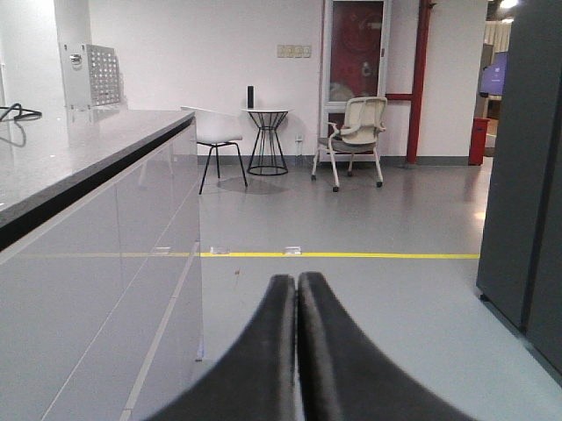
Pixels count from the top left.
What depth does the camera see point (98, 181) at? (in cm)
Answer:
64.7
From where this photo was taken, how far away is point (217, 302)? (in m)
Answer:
2.198
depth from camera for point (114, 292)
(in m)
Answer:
0.718
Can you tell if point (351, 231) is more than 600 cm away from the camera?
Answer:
No.
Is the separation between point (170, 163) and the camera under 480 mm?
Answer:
No.
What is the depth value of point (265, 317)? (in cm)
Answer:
9.5
